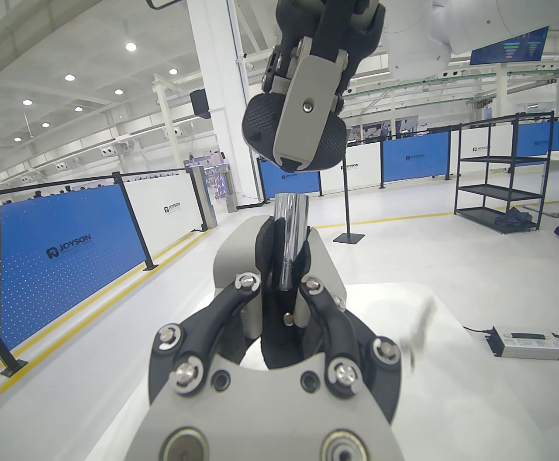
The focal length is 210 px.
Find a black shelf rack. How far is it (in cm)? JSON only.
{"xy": [484, 215], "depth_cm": 223.7}
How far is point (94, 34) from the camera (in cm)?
393.0
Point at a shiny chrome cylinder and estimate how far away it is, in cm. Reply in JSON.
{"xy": [291, 207], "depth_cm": 10.6}
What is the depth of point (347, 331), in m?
0.072
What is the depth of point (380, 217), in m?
2.939
